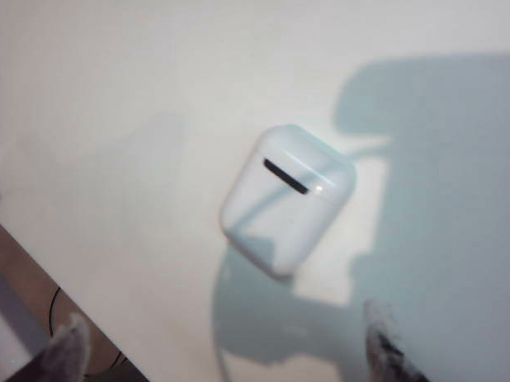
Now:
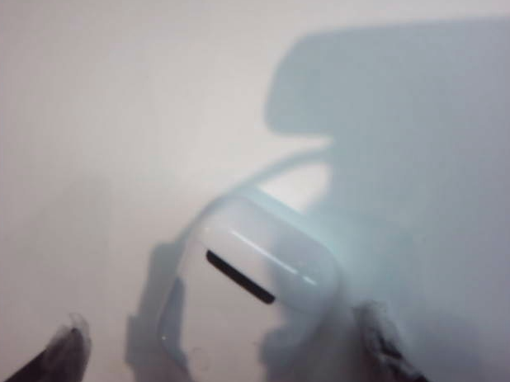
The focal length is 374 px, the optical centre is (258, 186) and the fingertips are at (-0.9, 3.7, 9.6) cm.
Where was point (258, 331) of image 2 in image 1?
[294, 212]
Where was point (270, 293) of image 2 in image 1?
[306, 187]
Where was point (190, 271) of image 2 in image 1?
[250, 171]
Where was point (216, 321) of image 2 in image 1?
[265, 205]
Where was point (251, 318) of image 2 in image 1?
[290, 203]
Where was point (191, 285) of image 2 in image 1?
[250, 180]
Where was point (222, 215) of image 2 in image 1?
[277, 136]
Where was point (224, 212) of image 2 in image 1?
[279, 134]
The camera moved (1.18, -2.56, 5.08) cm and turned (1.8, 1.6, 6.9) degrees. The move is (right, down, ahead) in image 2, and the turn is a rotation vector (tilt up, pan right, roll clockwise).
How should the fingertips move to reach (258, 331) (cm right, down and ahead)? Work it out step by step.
Same point in image 1: (294, 212)
Lens distortion: small
Without the rotation = (294, 212) rotated by (-1.8, -1.6, -6.9) degrees = (287, 220)
Parallax in y = 220 - 331 = -111 px
Pixels from centre = 220 - 186 = 34 px
Depth = (focal length * move down - pixels from centre * move ahead) / parallax = (374 * (-2.56) - 34 * 5.08) / (-111) = (-957.44 - 172.72) / (-111) = -1130.16 / (-111) = 10.2 cm
Right of the camera = (x - centre x) * depth / focal length = (258 - 258) * 10.2 / 374 = 0.0 cm
Down from the camera = (y - centre y) * depth / focal length = (331 - 186) * 10.2 / 374 = 4.0 cm
Offset = (right, down, depth) - fingertips = (0.0, 4.0, 10.2) - (-0.9, 3.7, 9.6) = (0.9, 0.3, 0.6) cm
Between the fingers? yes
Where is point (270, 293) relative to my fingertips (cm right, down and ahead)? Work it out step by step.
Same point in image 1: (306, 187)
Lens distortion: small
Without the rotation = (306, 187) rotated by (-1.8, -1.6, -6.9) degrees = (296, 194)
Parallax in y = 194 - 293 = -99 px
Pixels from centre = 194 - 186 = 8 px
Depth = (focal length * move down - pixels from centre * move ahead) / parallax = (374 * (-2.56) - 8 * 5.08) / (-99) = (-957.44 - 40.64) / (-99) = -998.08 / (-99) = 10.1 cm
Right of the camera = (x - centre x) * depth / focal length = (270 - 258) * 10.1 / 374 = 0.3 cm
Down from the camera = (y - centre y) * depth / focal length = (293 - 186) * 10.1 / 374 = 2.9 cm
Offset = (right, down, depth) - fingertips = (0.3, 2.9, 10.1) - (-0.9, 3.7, 9.6) = (1.2, -0.8, 0.5) cm
Between the fingers? maybe
